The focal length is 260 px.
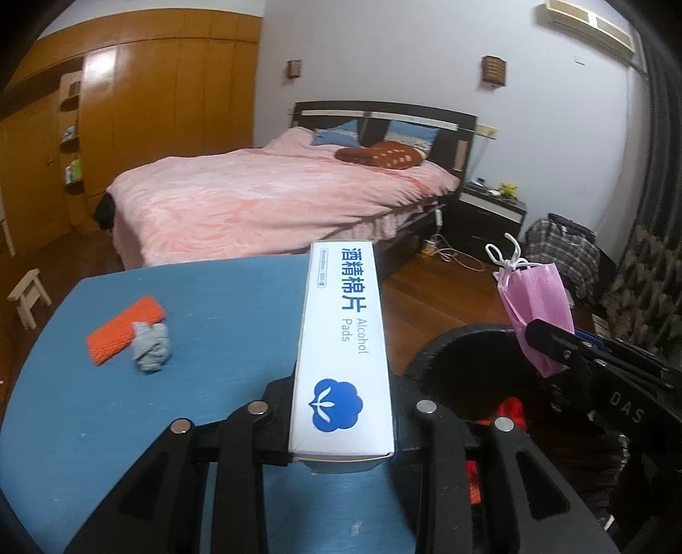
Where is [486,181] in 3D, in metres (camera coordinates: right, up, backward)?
(1.134, 0.854, -1.685)

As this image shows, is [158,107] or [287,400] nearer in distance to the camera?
[287,400]

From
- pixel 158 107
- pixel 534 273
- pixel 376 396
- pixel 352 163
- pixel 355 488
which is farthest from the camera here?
pixel 158 107

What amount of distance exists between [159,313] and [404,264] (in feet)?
4.491

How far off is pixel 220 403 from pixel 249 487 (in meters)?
0.221

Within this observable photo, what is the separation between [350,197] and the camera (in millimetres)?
903

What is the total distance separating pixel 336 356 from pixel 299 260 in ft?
1.292

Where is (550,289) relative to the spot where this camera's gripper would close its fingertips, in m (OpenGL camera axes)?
(0.140, 0.036, -0.003)

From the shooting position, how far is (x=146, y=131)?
1.815 m

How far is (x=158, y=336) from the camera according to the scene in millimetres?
242

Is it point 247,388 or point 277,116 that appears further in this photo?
point 277,116

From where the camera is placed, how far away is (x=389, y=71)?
66.12 inches

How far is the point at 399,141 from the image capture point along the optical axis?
5.716ft

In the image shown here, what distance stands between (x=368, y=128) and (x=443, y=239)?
1210 mm

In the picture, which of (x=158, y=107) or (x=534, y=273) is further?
(x=158, y=107)

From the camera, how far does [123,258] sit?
103.3cm

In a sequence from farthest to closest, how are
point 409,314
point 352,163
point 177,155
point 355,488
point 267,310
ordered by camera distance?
1. point 177,155
2. point 352,163
3. point 409,314
4. point 267,310
5. point 355,488

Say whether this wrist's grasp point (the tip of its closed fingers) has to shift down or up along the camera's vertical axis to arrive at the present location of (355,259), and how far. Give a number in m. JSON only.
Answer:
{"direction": "up", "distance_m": 0.049}

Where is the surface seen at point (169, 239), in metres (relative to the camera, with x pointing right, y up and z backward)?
(-0.394, 0.117, -0.497)

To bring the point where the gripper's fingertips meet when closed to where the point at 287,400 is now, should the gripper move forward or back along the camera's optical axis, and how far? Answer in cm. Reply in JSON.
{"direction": "back", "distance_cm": 4.9}

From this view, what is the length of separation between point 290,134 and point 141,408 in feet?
8.475

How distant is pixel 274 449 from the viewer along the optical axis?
63 millimetres

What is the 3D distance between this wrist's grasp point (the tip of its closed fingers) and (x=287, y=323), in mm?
213

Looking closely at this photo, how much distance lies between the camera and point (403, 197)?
3.706 feet

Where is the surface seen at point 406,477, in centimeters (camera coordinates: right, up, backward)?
(5.2, -14.9, -16.4)

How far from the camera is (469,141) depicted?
1598 mm

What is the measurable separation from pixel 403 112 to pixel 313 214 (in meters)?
1.743
